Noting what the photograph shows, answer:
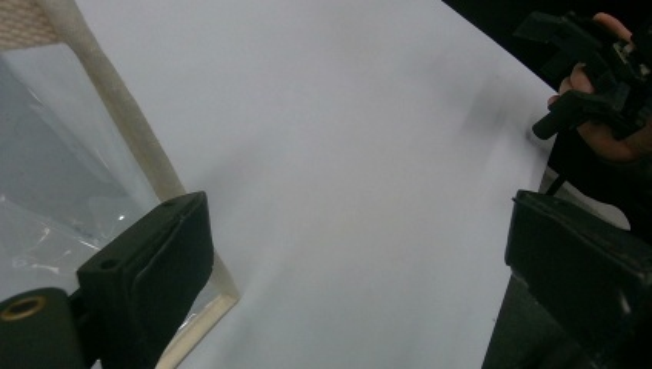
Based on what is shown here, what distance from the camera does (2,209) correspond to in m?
0.189

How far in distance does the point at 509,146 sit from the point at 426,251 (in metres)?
0.199

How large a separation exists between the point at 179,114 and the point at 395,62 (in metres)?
0.254

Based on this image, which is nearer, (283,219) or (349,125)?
(283,219)

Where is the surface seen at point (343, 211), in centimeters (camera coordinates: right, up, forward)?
(1.4, -2.1, 26.8)

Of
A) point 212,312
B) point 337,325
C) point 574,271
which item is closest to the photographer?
point 574,271

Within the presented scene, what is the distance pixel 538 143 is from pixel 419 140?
185mm

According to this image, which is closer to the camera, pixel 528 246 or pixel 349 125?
pixel 528 246

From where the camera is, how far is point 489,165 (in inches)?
14.19

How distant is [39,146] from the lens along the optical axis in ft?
0.688

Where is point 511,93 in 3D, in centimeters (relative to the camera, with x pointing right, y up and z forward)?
(25.0, 12.5, 44.9)

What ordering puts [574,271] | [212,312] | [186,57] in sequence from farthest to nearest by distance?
[186,57] → [212,312] → [574,271]

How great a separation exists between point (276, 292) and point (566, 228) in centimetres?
18.0

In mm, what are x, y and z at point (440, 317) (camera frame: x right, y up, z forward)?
(87, -101, 252)

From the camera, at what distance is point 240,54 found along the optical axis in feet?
1.017

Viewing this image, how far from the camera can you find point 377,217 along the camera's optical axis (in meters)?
0.276

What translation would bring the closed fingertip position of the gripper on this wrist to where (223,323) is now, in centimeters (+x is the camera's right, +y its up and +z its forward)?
(-7.1, -7.5, 8.5)

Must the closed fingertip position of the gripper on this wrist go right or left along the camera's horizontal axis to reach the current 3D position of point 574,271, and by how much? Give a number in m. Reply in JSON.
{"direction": "right", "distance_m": 0.043}

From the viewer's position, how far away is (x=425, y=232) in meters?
0.286

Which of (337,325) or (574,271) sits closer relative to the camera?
(574,271)

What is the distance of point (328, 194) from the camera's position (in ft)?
0.886

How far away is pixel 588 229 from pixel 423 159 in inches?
10.48

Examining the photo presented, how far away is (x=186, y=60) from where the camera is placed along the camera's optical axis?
0.285 m

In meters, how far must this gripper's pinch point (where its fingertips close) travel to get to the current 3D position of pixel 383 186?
0.186

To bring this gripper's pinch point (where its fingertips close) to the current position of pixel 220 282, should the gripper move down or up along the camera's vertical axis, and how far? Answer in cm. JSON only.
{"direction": "down", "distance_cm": 5.0}

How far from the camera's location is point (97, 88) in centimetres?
9.2

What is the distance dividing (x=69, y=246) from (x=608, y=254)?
0.786 feet
